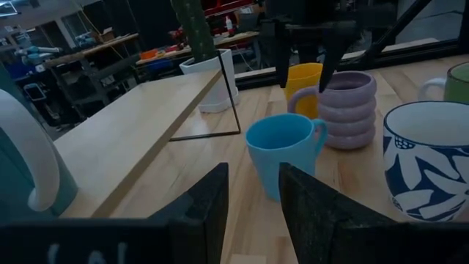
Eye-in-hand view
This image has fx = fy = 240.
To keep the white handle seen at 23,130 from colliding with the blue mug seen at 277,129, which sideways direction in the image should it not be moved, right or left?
Right.
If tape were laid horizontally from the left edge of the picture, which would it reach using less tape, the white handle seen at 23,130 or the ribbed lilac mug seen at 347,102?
The white handle.
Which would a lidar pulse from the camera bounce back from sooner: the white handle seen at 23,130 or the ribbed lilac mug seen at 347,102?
The white handle.
